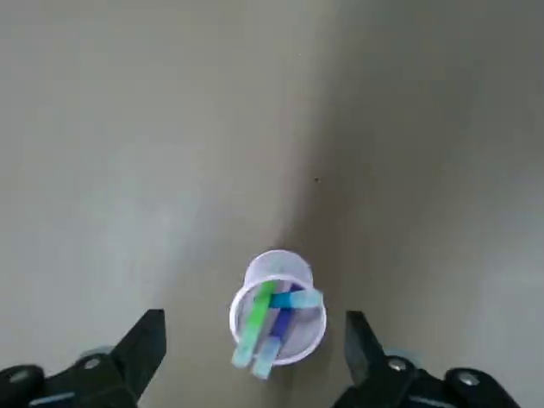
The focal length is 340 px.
Along the camera's viewing axis, point x=498, y=64 is 0.360m out.
The blue pen at x=289, y=301 lies at a distance from point x=529, y=220 of about 0.303m.
The distance from the camera to the blue pen at x=289, y=301 comes out to 0.316m.
Seen from the camera, point x=457, y=36 lies at a depth of 0.357m.
